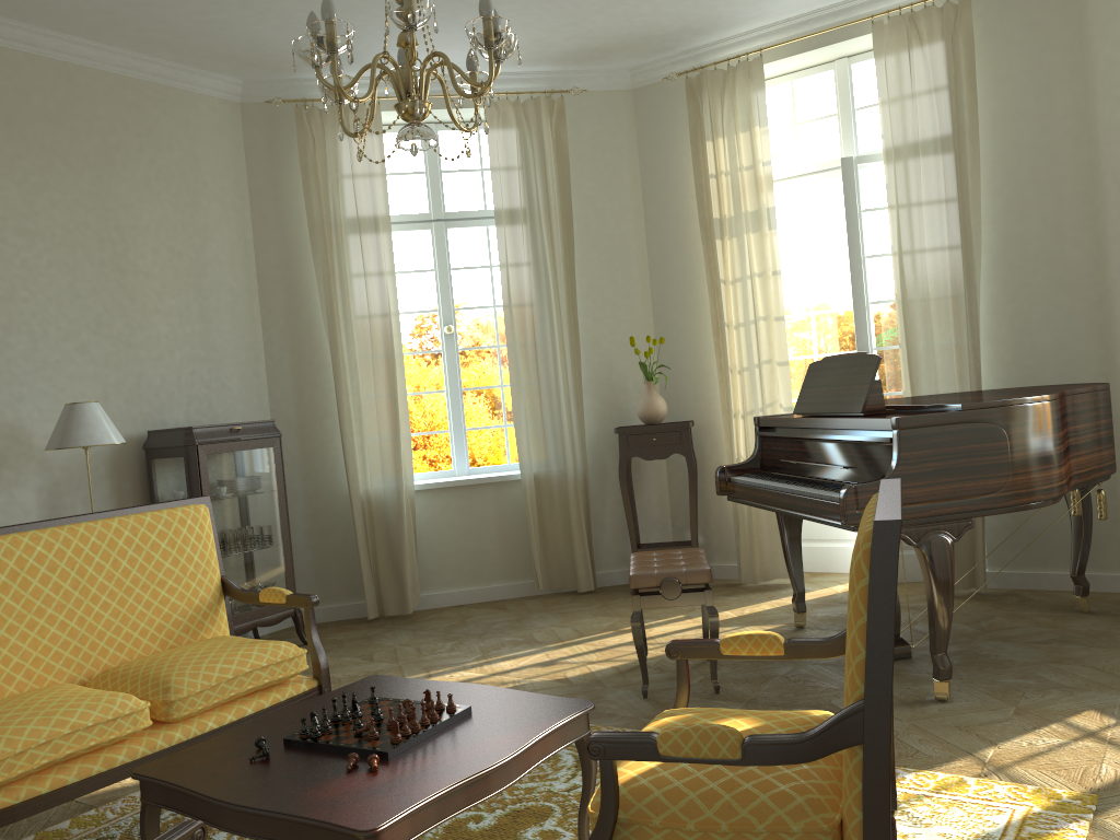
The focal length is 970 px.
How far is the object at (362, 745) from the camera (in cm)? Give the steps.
Edges: (285, 746), (471, 714)
Real size ≈ 51.5 cm
Size in the image = √((471 - 285)² + (746 - 714)²) = 189 px
Depth = focal length × real size / size in the image = 970 × 51.5 / 189 = 264.3 cm
